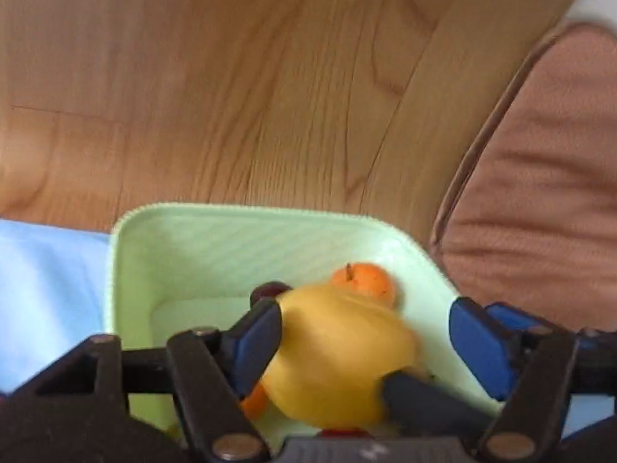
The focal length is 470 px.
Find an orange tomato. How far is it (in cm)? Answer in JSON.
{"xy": [374, 282], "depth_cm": 25.4}
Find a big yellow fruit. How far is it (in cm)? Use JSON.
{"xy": [343, 341], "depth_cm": 17.4}
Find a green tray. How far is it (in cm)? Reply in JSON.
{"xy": [183, 265], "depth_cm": 23.2}
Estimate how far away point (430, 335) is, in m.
0.25
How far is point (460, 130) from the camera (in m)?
0.35
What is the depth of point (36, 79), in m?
0.23
